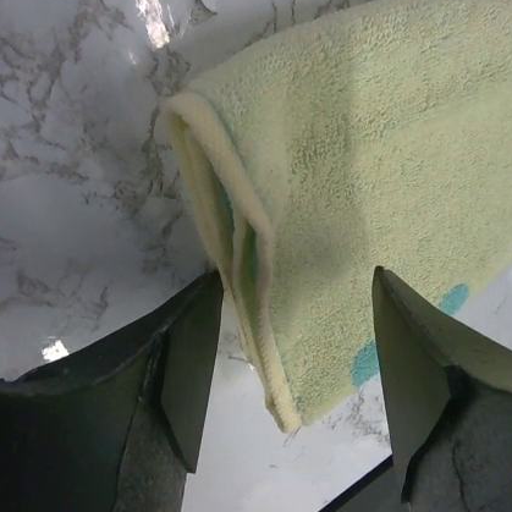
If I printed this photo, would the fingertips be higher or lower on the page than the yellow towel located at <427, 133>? Lower.
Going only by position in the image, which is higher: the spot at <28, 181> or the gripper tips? The spot at <28, 181>.
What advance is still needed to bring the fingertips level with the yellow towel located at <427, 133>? 3.4 centimetres.
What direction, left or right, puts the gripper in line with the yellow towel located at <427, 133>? Right.
